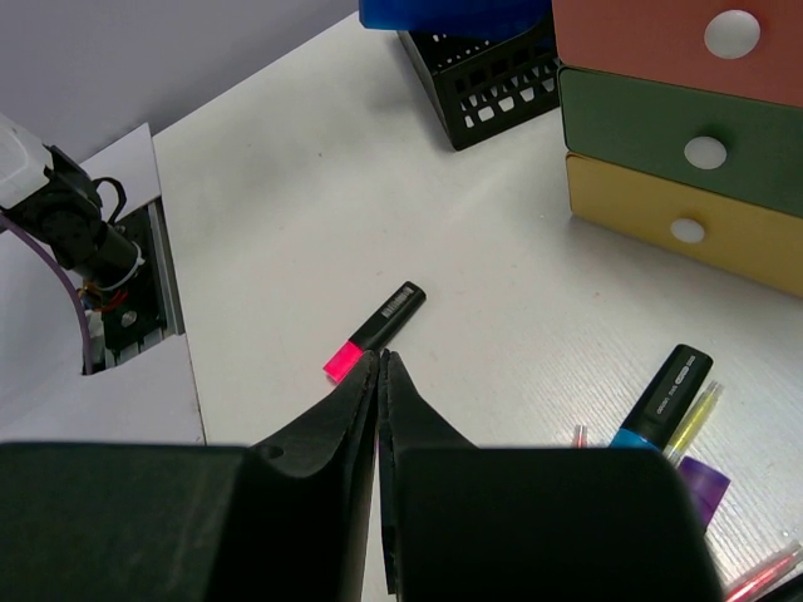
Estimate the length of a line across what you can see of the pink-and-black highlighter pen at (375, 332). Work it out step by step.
Real size ≈ 10.3 cm
Opposite edges: (333, 377), (419, 288)
Apparent size = √((419 - 333)² + (377 - 288)²) = 124 px
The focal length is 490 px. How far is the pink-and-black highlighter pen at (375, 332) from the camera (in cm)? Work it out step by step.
Distance = focal length · real size / apparent size = 490 · 10.3 / 124 = 40.7 cm
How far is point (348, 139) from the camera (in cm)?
56.9
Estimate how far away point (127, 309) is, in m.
0.54
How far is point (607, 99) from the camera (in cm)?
29.2
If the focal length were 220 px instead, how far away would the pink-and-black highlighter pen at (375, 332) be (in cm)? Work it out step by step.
Distance = focal length · real size / apparent size = 220 · 10.3 / 124 = 18.3 cm
